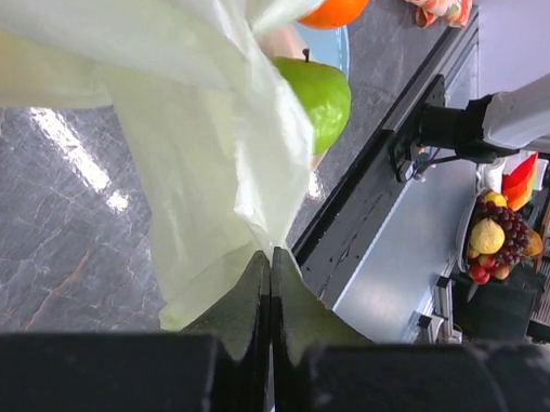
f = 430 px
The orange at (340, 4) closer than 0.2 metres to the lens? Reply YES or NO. NO.
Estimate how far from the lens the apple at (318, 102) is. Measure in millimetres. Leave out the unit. 301
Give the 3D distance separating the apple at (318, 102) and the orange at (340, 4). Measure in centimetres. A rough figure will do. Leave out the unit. 8
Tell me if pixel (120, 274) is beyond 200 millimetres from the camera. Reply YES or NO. YES.
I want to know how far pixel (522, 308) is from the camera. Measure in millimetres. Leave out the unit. 2867
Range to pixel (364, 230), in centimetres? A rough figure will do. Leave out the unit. 60
